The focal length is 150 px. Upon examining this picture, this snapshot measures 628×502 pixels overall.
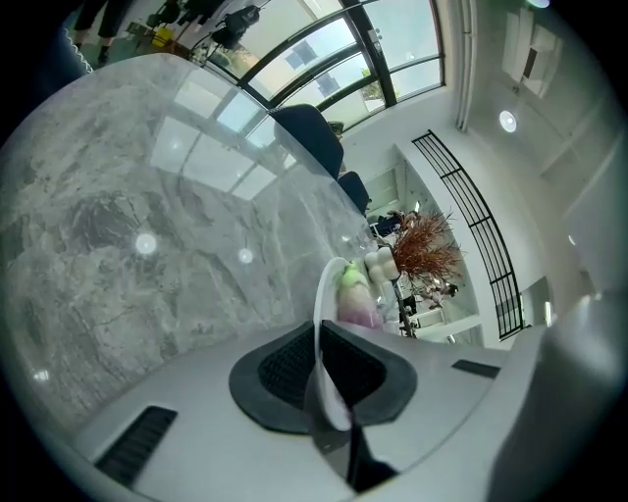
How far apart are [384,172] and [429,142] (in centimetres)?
177.4

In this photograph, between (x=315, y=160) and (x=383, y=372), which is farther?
(x=315, y=160)

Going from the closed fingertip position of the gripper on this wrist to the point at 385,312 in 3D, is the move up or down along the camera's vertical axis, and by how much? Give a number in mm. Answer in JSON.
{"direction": "down", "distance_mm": 139}

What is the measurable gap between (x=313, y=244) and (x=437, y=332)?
4560 millimetres

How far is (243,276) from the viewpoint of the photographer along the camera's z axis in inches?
3.85

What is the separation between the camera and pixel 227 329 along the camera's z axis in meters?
0.073

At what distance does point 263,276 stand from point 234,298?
0.031 meters

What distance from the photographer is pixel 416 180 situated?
3.672 m

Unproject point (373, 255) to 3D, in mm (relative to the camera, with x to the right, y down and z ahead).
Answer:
(160, 16, 402)

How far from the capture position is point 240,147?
148mm

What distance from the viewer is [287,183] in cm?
21.0

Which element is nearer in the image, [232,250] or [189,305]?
[189,305]

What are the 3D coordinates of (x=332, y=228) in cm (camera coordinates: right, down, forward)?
(3.2, -4.2, 29.8)

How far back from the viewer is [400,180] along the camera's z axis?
4791mm

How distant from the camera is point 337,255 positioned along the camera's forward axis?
0.862 ft

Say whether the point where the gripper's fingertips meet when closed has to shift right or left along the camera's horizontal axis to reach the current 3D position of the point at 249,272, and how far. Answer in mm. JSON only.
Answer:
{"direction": "left", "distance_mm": 57}

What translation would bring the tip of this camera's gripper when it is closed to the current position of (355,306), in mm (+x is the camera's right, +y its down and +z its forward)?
(34, 7, 39)

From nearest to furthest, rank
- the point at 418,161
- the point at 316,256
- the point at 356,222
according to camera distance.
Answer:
the point at 316,256 < the point at 356,222 < the point at 418,161

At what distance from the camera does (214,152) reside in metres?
0.111

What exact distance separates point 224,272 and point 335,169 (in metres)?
0.600

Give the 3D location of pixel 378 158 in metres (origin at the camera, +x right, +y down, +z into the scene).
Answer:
(1.950, -2.891, 4.053)

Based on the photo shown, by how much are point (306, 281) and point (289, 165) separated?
216mm

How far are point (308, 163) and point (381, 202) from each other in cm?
616.0

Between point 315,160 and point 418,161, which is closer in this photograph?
point 315,160

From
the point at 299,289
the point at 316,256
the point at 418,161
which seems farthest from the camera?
the point at 418,161

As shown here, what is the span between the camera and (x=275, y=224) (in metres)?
0.151

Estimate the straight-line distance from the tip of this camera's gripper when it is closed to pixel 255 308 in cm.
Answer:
5.4
